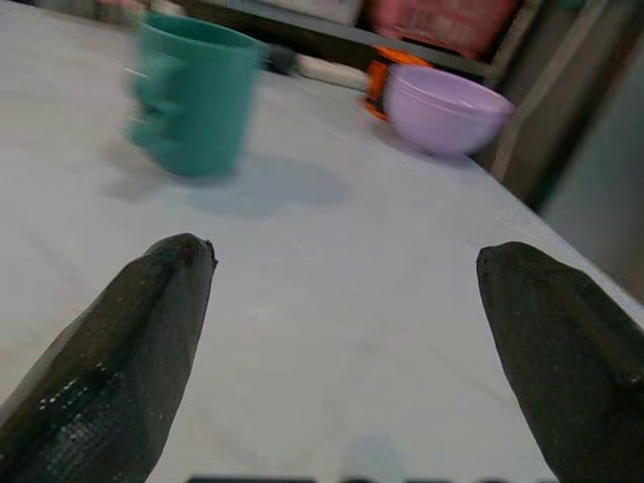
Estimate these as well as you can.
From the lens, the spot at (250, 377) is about 0.170 m away.
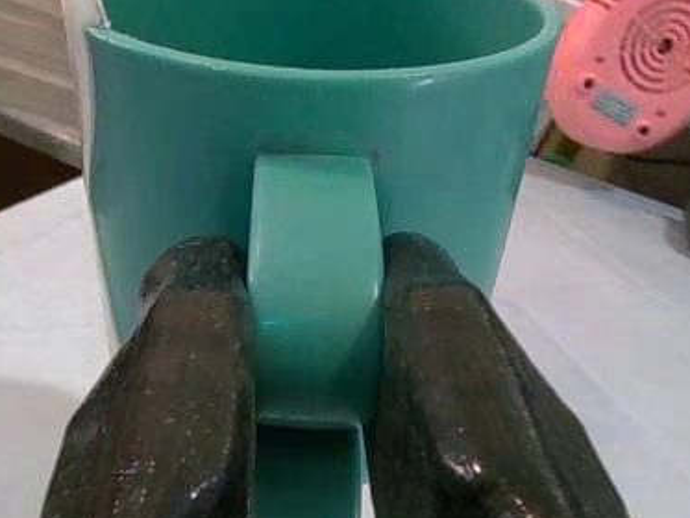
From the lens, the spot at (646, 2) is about 0.557 m away.
